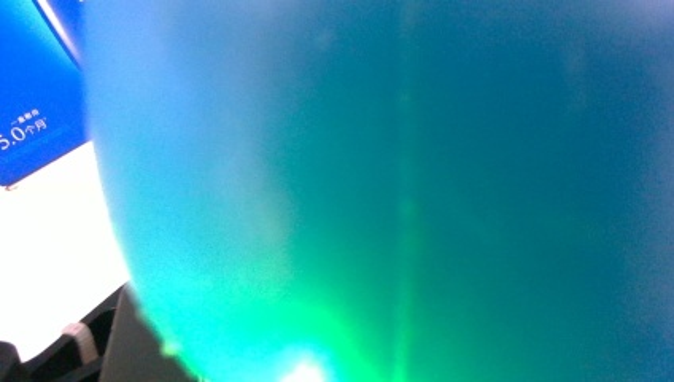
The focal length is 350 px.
Let me know the depth of the point at (21,89).
(1) 13.8 inches
(2) 9.3 inches
-> 2
How far from the point at (69,258) is the point at (27,284)?
(1) 0.9 inches
(2) 0.5 inches
-> 1
Please compute the straight-line distance between the point at (99,250) and the point at (58,70).
(1) 5.5 inches
(2) 28.3 inches
(3) 16.4 inches
(4) 9.5 inches
-> 1
Estimate the camera's range to the point at (27,284).
(1) 4.0 inches
(2) 7.8 inches
-> 2
